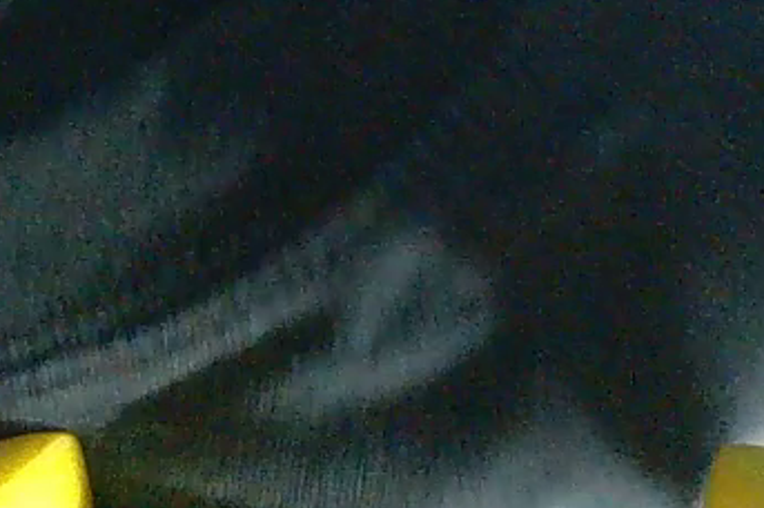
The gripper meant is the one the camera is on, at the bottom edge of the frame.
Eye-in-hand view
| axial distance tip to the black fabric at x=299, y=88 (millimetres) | 26 |
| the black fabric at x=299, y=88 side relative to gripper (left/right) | left |
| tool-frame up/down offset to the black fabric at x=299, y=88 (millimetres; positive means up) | 36 |
